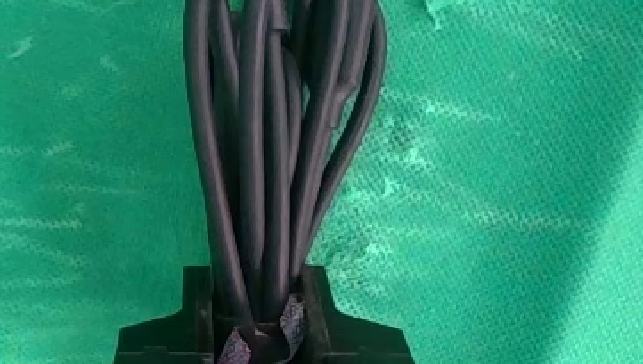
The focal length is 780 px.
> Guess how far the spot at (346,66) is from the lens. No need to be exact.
6 inches
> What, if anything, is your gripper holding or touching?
It is holding a bundle of black cable.
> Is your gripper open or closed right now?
My gripper looks nearly closed, with its jaws around the bundle.
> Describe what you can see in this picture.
A bundle of looped black cable sits between the black jaws of a gripper, above a scuffed green textured surface.
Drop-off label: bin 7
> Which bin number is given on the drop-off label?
The drop-off label gives bin 7.
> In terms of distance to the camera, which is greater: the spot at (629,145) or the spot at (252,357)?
the spot at (629,145)
